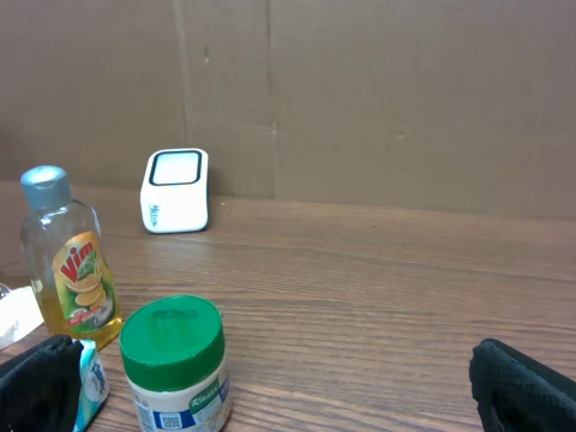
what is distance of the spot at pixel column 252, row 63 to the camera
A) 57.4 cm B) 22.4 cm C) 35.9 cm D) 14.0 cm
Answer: A
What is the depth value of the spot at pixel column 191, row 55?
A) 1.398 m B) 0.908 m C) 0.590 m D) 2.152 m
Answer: C
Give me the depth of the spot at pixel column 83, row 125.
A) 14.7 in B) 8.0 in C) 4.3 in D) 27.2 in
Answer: D
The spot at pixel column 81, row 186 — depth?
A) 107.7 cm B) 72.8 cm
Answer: B
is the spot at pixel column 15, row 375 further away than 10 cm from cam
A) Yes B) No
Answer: B
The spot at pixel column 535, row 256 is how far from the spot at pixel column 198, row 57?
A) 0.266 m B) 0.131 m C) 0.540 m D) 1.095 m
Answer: C
